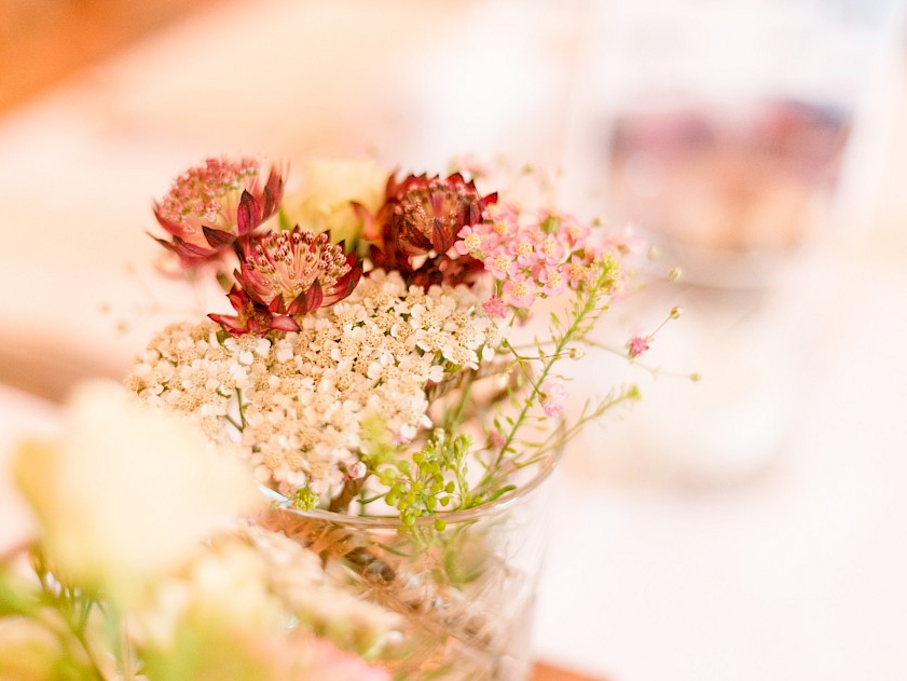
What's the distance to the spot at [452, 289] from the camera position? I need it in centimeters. About 32.7 centimeters.
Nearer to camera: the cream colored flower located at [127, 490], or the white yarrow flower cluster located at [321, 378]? The cream colored flower is closer.
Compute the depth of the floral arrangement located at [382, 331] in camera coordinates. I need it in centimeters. Estimated at 31.3 centimeters.
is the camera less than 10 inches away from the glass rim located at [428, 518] no
